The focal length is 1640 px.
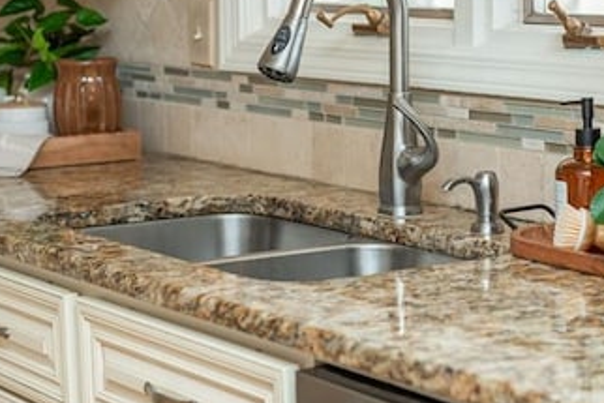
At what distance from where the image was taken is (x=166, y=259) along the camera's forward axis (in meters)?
2.12

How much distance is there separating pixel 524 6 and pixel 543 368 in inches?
41.2

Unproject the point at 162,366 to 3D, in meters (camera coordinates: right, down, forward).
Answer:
(-0.17, 0.20, 2.04)

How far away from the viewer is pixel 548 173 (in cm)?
232

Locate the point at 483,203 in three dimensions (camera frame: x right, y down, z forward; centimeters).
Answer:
(25, 0, 226)

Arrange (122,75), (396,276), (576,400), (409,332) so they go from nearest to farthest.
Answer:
1. (576,400)
2. (409,332)
3. (396,276)
4. (122,75)

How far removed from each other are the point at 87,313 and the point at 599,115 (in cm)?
74

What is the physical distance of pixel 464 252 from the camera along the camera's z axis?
87.3 inches

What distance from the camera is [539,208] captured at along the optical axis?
2248 mm

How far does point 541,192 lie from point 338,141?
519 mm

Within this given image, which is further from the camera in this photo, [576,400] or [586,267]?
[586,267]

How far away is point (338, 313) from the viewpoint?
1.78 meters

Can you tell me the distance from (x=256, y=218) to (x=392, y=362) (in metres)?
1.12

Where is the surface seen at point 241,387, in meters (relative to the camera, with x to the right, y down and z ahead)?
(-0.07, 0.21, 1.88)

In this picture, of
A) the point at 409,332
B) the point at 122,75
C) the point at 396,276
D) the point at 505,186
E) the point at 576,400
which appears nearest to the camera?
the point at 576,400

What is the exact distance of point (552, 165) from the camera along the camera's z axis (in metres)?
2.32

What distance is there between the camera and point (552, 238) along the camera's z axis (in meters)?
2.07

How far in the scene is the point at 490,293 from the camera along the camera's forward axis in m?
1.86

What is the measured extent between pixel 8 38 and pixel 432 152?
1.32 meters

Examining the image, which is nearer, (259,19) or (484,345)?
(484,345)

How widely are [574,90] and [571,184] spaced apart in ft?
0.96

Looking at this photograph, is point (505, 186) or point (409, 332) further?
point (505, 186)

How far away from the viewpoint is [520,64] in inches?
93.2
